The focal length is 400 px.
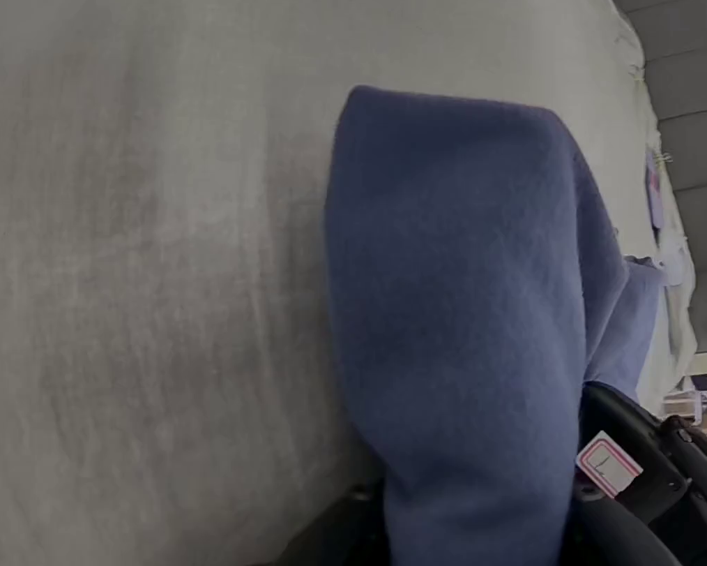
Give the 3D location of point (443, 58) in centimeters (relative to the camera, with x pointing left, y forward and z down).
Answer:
(-2.8, 13.0, -8.4)

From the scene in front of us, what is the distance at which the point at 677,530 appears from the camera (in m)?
0.082

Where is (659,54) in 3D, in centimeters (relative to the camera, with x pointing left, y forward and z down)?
(-60.3, 57.0, -51.6)

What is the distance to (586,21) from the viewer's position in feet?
1.203

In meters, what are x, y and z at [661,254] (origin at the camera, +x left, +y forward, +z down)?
(-0.460, 0.470, -0.050)

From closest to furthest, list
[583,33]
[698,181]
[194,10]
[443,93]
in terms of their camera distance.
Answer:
[194,10] → [443,93] → [583,33] → [698,181]

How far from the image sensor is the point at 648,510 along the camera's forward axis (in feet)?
0.295

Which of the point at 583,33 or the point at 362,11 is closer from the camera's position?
the point at 362,11

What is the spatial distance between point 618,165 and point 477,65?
299 millimetres

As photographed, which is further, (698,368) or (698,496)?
(698,368)

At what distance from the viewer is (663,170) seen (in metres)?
0.547

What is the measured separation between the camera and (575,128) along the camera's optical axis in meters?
0.247

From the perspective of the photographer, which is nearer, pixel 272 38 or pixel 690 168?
pixel 272 38

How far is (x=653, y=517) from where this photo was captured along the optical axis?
0.287 feet

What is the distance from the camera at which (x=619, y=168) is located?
0.345 metres

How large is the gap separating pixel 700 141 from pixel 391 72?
0.785m

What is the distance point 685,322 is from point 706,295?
0.263 feet

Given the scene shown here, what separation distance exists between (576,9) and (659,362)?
0.483 m

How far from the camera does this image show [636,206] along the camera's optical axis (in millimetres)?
385

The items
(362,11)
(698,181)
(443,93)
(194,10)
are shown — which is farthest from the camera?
(698,181)

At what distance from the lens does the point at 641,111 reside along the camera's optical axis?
1.798ft

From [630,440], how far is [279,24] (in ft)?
0.525

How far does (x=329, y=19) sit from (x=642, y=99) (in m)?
0.770
